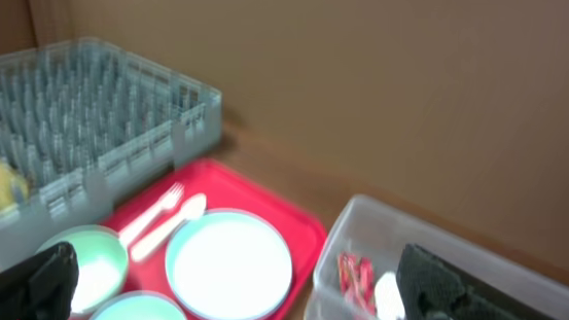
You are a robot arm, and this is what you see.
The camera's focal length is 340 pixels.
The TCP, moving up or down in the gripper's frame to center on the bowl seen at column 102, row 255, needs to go 28.2cm down.
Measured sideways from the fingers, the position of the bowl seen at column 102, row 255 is 19.6cm to the left.
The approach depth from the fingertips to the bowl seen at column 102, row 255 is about 29.0cm.
